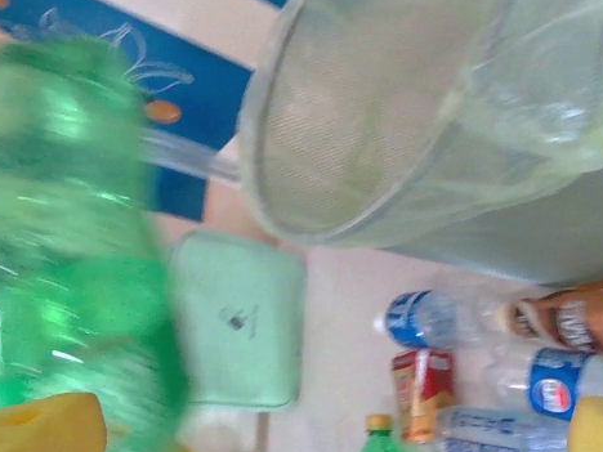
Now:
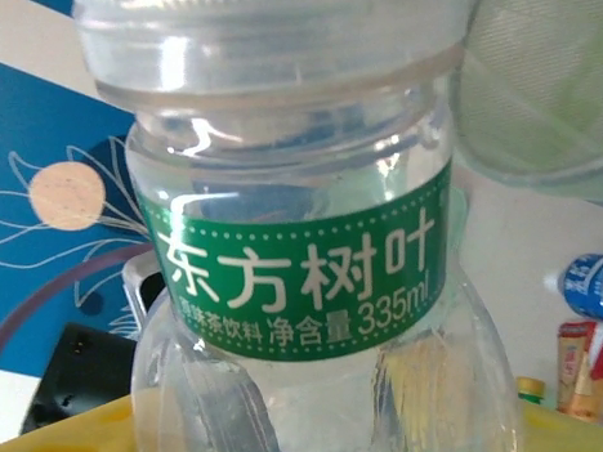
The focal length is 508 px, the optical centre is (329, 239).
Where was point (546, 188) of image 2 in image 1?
[333, 243]
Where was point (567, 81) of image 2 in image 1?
[351, 155]
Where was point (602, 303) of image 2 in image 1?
[419, 333]
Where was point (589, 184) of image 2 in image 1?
[362, 235]
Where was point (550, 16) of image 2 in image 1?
[328, 105]
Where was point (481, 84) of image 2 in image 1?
[280, 164]
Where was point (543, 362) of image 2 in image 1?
[384, 397]
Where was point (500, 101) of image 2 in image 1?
[299, 176]
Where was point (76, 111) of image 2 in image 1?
out of view
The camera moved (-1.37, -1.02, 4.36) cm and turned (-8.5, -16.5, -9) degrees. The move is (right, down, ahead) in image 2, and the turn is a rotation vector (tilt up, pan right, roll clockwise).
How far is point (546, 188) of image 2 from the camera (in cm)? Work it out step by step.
Same point in image 1: (333, 243)
Lens distortion: small
Corrected for the turn = (333, 243) rotated by (8.5, 16.5, 9) degrees = (490, 178)
Disparity in x = 490 - 546 = -56 px
Pixels from centre = 490 - 329 = 161 px
Depth = (focal length * move right - pixels from centre * move ahead) / disparity = (508 * (-1.37) - 161 * 4.36) / (-56) = (-695.96 - 701.96) / (-56) = -1397.92 / (-56) = 25.0 cm
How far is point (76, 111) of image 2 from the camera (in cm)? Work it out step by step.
Same point in image 1: out of view, so can't triangulate
Depth ~ 75.4 cm
